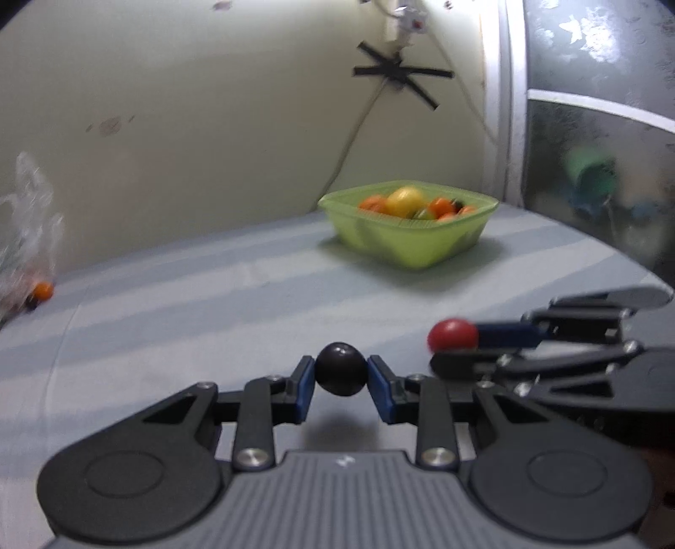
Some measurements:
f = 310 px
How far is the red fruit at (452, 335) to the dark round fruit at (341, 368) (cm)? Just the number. 7.1
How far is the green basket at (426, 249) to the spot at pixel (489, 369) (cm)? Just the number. 16.9
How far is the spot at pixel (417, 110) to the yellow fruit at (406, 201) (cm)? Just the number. 33.4
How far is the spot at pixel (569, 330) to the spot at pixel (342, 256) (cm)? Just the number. 24.7
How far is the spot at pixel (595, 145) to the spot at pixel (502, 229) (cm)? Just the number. 32.4
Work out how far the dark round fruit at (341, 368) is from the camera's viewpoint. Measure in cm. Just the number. 13.6
